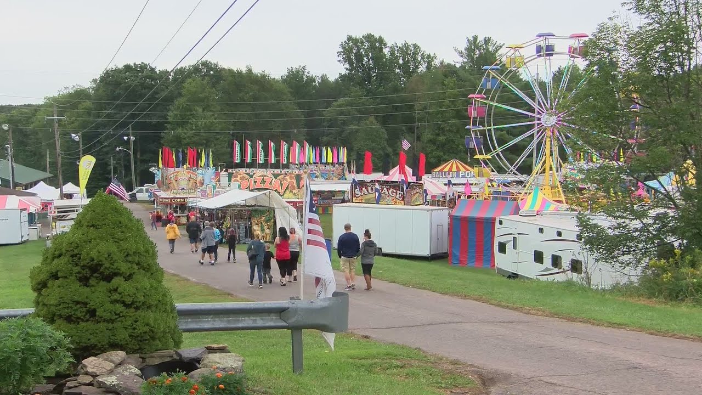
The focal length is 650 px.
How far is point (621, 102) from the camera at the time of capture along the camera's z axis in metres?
17.4

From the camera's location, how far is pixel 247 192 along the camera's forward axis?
3381cm

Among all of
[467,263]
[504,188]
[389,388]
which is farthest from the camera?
[504,188]

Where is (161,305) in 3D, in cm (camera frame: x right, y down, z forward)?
(-163, 93, 561)

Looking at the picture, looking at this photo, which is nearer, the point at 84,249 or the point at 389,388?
the point at 84,249

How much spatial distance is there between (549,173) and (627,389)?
28919mm

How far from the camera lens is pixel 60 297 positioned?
17.4 feet

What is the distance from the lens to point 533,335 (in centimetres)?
1066

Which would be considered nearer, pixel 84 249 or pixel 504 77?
pixel 84 249

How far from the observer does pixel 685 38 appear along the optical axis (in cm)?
1667

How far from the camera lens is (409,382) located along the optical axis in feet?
23.1

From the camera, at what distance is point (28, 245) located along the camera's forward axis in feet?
123

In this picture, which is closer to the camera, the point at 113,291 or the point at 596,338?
the point at 113,291

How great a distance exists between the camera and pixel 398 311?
13.7m

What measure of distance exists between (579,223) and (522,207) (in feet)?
43.0

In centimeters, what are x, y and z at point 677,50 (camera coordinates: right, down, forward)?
(840, -378, 1677)

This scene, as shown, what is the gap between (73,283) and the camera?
539 cm

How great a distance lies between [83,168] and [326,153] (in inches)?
1454

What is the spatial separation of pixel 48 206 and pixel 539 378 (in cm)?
5302

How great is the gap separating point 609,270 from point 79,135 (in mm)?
53810

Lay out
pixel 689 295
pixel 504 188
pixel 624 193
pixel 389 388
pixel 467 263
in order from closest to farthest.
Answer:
1. pixel 389 388
2. pixel 689 295
3. pixel 624 193
4. pixel 467 263
5. pixel 504 188

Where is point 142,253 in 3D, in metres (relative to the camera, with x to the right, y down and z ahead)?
(-1.82, 0.49, 5.69)

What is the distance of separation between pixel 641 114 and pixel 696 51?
6.78ft
